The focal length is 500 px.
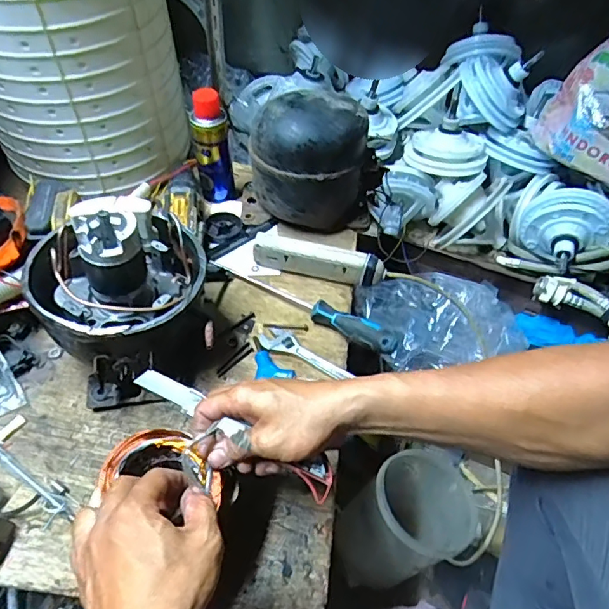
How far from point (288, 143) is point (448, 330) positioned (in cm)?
35.3

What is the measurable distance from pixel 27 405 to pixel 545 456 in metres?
0.52

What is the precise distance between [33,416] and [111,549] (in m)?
0.28

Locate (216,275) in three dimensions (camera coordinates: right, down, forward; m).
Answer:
(-0.120, -0.040, 0.680)

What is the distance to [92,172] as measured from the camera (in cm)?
72.1

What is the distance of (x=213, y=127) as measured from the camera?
676 mm

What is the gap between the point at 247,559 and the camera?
1.903ft

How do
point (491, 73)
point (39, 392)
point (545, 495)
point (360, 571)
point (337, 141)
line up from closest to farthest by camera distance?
point (545, 495), point (39, 392), point (337, 141), point (360, 571), point (491, 73)

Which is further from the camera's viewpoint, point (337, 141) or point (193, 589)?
point (337, 141)

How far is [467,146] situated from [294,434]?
684mm

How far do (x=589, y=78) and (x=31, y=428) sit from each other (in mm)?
895

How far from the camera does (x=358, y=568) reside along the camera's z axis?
718 millimetres

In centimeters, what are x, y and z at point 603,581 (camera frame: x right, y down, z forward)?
(25.6, 23.7, 43.0)

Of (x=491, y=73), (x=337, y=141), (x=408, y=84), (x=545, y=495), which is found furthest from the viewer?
(x=408, y=84)

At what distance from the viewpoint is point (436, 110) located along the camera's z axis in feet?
3.00

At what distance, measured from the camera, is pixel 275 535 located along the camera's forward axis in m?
0.48

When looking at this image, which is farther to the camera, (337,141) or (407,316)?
(407,316)

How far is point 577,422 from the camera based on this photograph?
374mm

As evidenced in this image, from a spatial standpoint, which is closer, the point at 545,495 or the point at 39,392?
the point at 545,495

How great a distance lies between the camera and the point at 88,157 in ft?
2.30

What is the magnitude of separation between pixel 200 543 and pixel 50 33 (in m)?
0.57

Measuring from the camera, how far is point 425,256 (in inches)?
34.51

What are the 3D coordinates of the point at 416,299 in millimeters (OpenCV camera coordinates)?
(176, -8, 790)
